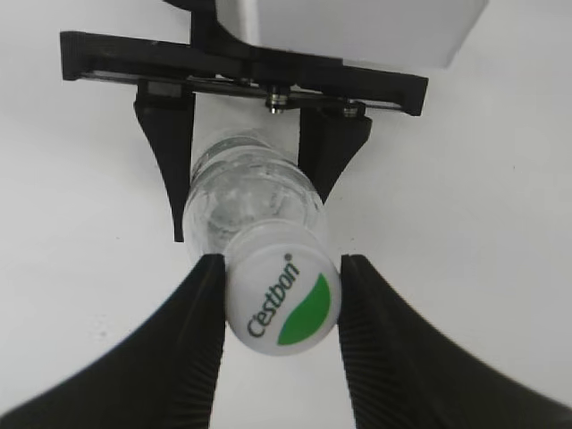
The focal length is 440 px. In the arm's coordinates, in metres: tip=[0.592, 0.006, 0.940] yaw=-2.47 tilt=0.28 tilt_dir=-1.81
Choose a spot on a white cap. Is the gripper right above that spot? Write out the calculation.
White cap: pixel (282, 281)
Spot straight below the gripper: (283, 289)
Error right in the image ≈ -0.002 m
Error up in the image ≈ 0.007 m
Image right, in the arm's axes = (cos(yaw), sin(yaw)) = (cos(-2.47), sin(-2.47)) = (-0.783, -0.622)
Image up, in the arm's axes = (-sin(yaw), cos(yaw)) = (0.622, -0.783)
Move = error right × image right + error up × image up = -0.002 × (-0.783, -0.622) + 0.007 × (0.622, -0.783) = (0.006, -0.004) m
Target = tip + move = (0.592, 0.006) + (0.006, -0.004) = (0.598, 0.002) m
Distance to move = √(0.006² + (-0.004)²) = 0.007 m
Lined up (within 0.02 m)? 0.007 < 0.02, so yes
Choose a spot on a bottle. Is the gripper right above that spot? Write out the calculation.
Bottle: pixel (253, 210)
Spot straight below the gripper: (283, 289)
Error right in the image ≈ -0.002 m
Error up in the image ≈ 0.012 m
Image right, in the arm's axes = (cos(yaw), sin(yaw)) = (cos(-2.47), sin(-2.47)) = (-0.783, -0.622)
Image up, in the arm's axes = (-sin(yaw), cos(yaw)) = (0.622, -0.783)
Move = error right × image right + error up × image up = -0.002 × (-0.783, -0.622) + 0.012 × (0.622, -0.783) = (0.009, -0.008) m
Target = tip + move = (0.592, 0.006) + (0.009, -0.008) = (0.601, -0.002) m
Distance to move = √(0.009² + (-0.008)²) = 0.012 m
Lined up (within 0.02 m)? 0.012 < 0.02, so yes
